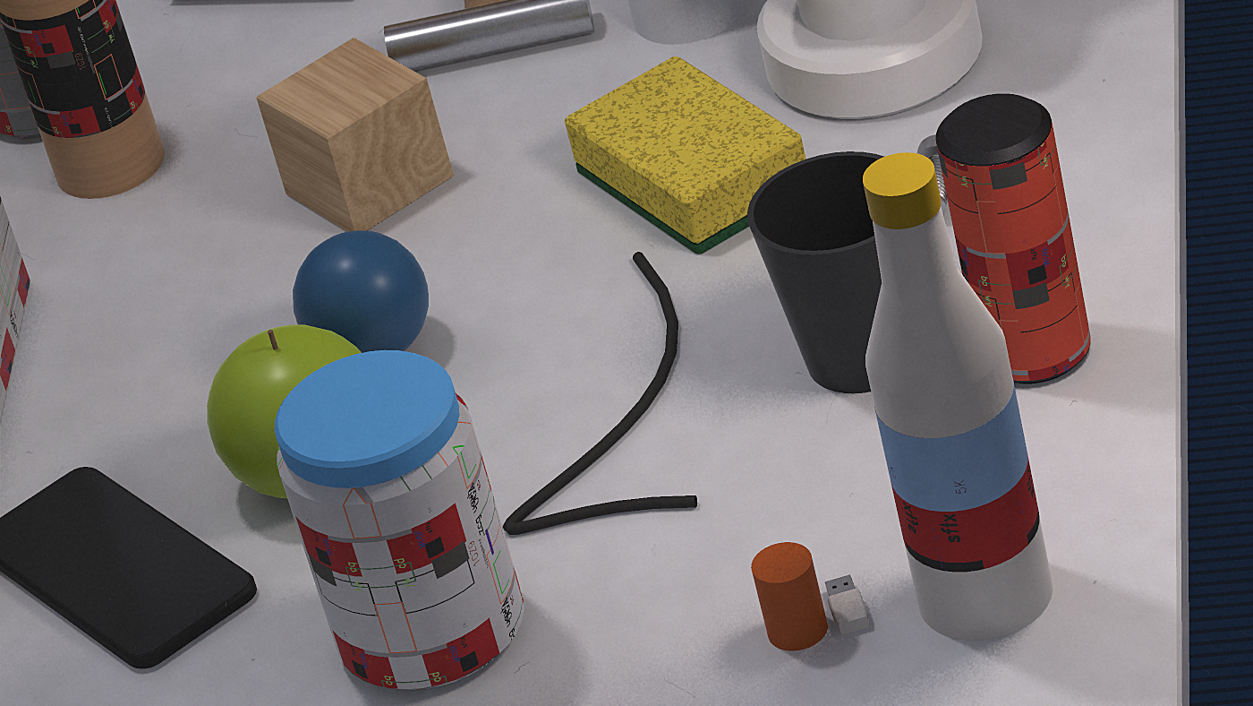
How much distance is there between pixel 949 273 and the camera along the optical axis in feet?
6.06

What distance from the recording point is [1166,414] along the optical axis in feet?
6.68

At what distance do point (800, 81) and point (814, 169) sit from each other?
184mm

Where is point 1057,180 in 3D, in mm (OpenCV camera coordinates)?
(196, -78, 2020)

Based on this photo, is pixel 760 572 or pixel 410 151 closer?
pixel 760 572

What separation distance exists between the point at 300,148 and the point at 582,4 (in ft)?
0.62

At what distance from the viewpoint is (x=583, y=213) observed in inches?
88.91

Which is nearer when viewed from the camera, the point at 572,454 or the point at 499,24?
the point at 572,454

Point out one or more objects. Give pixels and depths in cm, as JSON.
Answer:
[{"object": "bottle", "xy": [949, 421], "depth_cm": 186.7}, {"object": "ball", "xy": [362, 291], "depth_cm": 214.8}]

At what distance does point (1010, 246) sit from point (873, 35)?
0.899 ft

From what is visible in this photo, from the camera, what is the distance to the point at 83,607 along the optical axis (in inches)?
81.67

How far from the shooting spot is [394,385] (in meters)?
1.95

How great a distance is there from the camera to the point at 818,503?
2.04 metres

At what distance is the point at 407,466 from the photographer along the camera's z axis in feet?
6.29

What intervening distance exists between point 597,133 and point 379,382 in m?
0.34

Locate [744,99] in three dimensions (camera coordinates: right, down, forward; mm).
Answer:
(59, -128, 2248)

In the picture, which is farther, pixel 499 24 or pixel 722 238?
pixel 499 24

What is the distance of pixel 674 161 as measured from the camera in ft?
7.27
